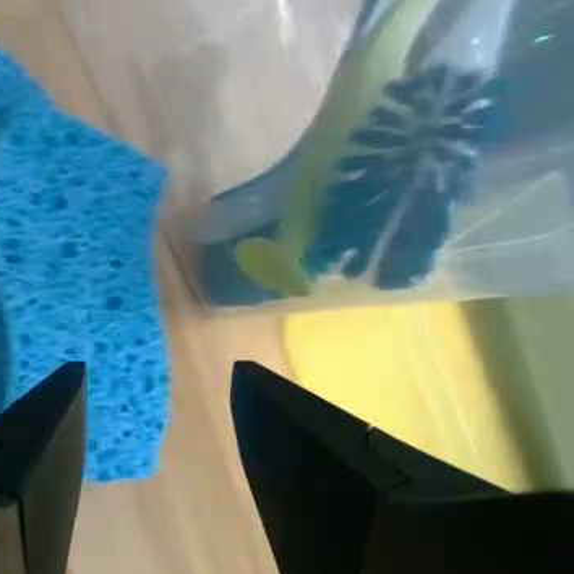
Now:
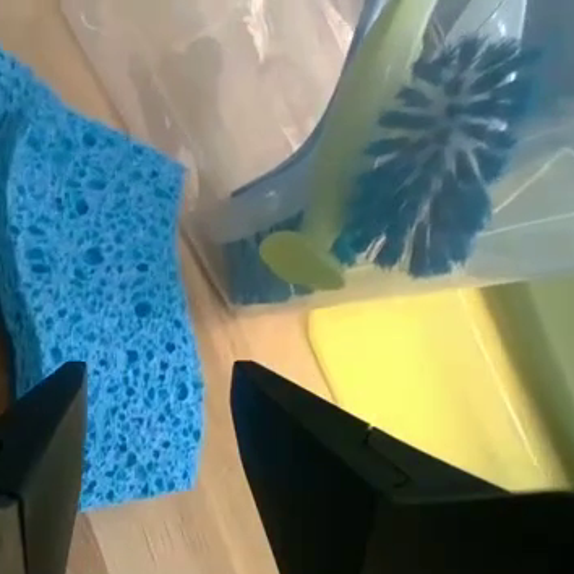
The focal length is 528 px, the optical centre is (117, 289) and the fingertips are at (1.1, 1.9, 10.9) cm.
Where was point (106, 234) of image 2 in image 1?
[82, 229]
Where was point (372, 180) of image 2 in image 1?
[344, 195]
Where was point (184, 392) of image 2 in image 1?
[150, 385]
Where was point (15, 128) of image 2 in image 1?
[0, 124]
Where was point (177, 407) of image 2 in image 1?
[141, 399]
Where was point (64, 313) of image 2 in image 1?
[34, 302]
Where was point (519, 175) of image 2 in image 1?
[504, 195]
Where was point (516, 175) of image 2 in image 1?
[500, 195]
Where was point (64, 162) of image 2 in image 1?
[45, 159]
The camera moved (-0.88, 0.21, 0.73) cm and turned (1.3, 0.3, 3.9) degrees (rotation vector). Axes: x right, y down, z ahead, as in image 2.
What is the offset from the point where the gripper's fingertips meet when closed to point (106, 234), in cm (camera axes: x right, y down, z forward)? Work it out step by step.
Same point in image 1: (82, 229)
Lens distortion: small
Without the rotation = (82, 229) rotated by (-1.3, -0.3, -3.9) degrees = (76, 244)
Parallax in x = 76 - 106 = -30 px
Pixels from centre = 76 - 117 = -41 px
Depth = (focal length × move right - pixels from centre × move ahead) / parallax = (528 × (-0.88) - (-41) × 0.73) / (-30) = (-464.64 - (-29.93)) / (-30) = -434.71 / (-30) = 14.5 cm
Right of the camera = (x - centre x) × depth / focal length = (106 - 117) × 14.5 / 528 = -0.3 cm
Down from the camera = (y - centre y) × depth / focal length = (234 - 289) × 14.5 / 528 = -1.5 cm
Offset = (right, down, depth) - fingertips = (-0.3, -1.5, 14.5) - (1.1, 1.9, 10.9) = (-1.4, -3.4, 3.6) cm
If I closed now, would that point be between the fingertips? no
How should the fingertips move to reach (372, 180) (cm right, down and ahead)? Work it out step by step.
Same point in image 1: (344, 195)
Lens distortion: small
Without the rotation = (344, 195) rotated by (-1.3, -0.3, -3.9) degrees = (333, 192)
Parallax in x = 333 - 372 = -39 px
Pixels from centre = 333 - 117 = 216 px
Depth = (focal length × move right - pixels from centre × move ahead) / parallax = (528 × (-0.88) - 216 × 0.73) / (-39) = (-464.64 - 157.68) / (-39) = -622.32 / (-39) = 16.0 cm
Right of the camera = (x - centre x) × depth / focal length = (372 - 117) × 16.0 / 528 = 7.7 cm
Down from the camera = (y - centre y) × depth / focal length = (180 - 289) × 16.0 / 528 = -3.3 cm
Offset = (right, down, depth) - fingertips = (7.7, -3.3, 16.0) - (1.1, 1.9, 10.9) = (6.6, -5.2, 5.1) cm
If I closed now, would that point be between the fingertips? no
